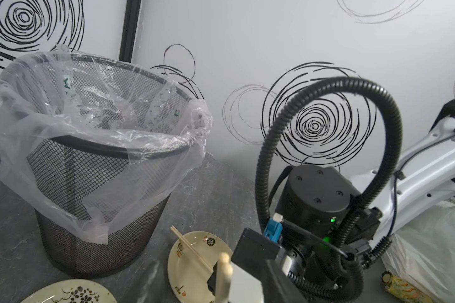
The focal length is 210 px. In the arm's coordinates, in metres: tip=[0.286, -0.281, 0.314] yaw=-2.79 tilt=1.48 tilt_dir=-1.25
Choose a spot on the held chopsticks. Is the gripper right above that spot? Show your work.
Held chopsticks: pixel (221, 281)
Spot straight below the gripper: (211, 267)
Offset right in the image ≈ 0.004 m
Offset up in the image ≈ -0.006 m
Image right, in the arm's axes = (cos(yaw), sin(yaw)) = (cos(-2.79), sin(-2.79)) = (-0.939, -0.344)
Image up, in the arm's axes = (-sin(yaw), cos(yaw)) = (0.344, -0.939)
Move = offset right × image right + offset up × image up = 0.004 × (-0.939, -0.344) + (-0.006) × (0.344, -0.939) = (-0.006, 0.004) m
Goal = tip + move = (0.286, -0.281) + (-0.006, 0.004) = (0.280, -0.277) m
Distance to move = √((-0.006)² + 0.004²) = 0.007 m
Lined up (within 0.02 m)? 0.007 < 0.02, so yes
